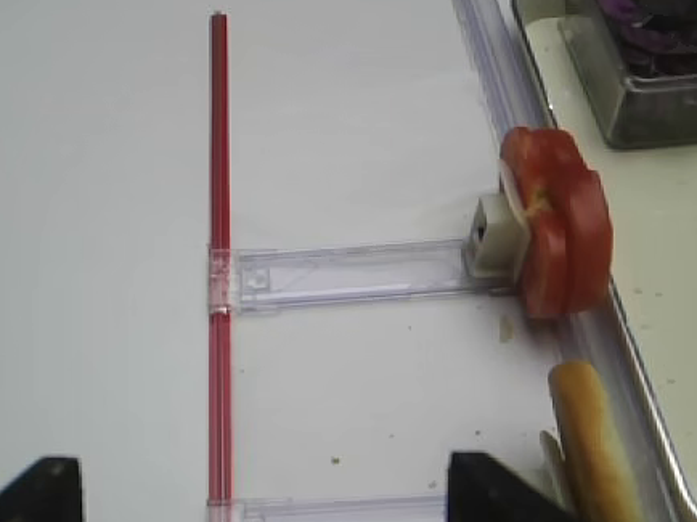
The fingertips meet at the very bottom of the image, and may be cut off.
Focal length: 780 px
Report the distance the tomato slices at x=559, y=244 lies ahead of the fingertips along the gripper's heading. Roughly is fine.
22 centimetres.

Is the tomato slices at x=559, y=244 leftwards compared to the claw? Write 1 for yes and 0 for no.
0

